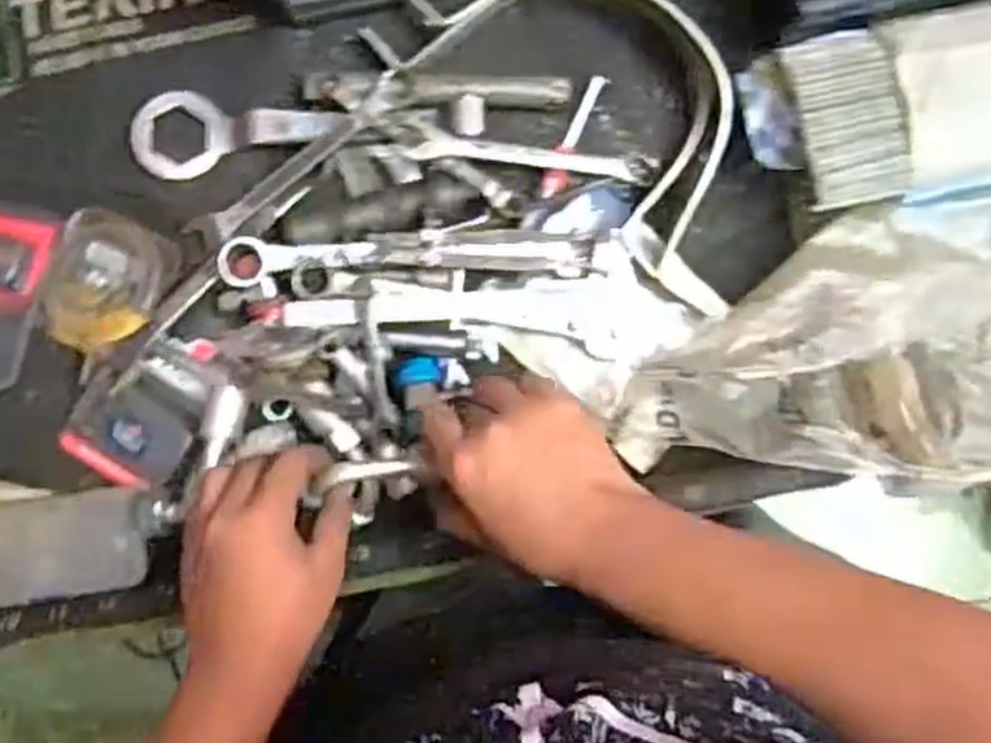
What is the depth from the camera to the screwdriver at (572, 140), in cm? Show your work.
Opposite edges: (601, 76), (549, 198)
Physical size across the view ≈ 9.3 cm
Size in pixels = √((601 − 549)² + (198 − 76)²) = 133 px
Focal length ≈ 960 px
Depth = focal length × physical size / size in pixels = 960 × 9.3 / 133 = 67.1 cm
